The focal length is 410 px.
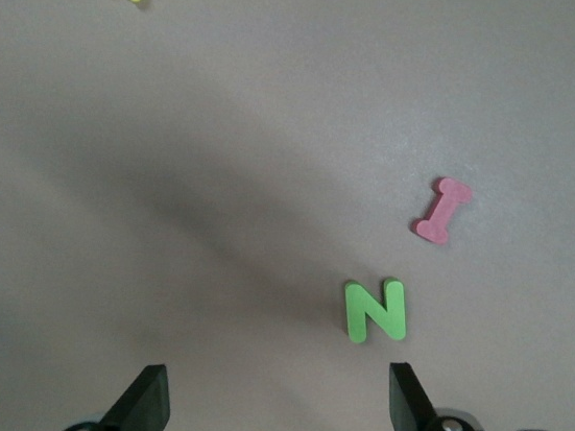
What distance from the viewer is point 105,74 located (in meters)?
0.21

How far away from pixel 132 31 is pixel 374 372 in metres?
0.21

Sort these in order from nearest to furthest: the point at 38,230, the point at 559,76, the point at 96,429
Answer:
1. the point at 96,429
2. the point at 559,76
3. the point at 38,230

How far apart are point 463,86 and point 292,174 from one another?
9.4 centimetres

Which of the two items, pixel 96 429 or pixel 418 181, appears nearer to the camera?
pixel 96 429

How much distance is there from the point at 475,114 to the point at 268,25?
110 millimetres

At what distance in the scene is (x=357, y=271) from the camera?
20.8 centimetres

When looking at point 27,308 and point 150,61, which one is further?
point 27,308

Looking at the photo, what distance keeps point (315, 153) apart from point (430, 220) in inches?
2.58

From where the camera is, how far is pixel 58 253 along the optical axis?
0.22 meters

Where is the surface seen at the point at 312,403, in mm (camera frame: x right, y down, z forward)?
(14, 103, 217)

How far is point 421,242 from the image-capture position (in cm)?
20.3

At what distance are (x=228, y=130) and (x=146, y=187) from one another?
0.170ft

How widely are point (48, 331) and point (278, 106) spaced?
0.578ft

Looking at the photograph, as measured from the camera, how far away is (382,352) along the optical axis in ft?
0.69

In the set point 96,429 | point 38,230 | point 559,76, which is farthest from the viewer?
point 38,230

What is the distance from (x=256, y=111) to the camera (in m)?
0.20

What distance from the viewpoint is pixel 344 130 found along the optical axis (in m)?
0.20

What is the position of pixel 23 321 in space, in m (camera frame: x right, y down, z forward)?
(-0.147, 0.059, 0.228)

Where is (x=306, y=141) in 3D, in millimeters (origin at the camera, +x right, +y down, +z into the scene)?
(10, -37, 203)

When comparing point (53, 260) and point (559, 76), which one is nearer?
point (559, 76)

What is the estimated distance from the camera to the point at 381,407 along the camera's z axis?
21.4 centimetres

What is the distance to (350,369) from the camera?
8.40 inches
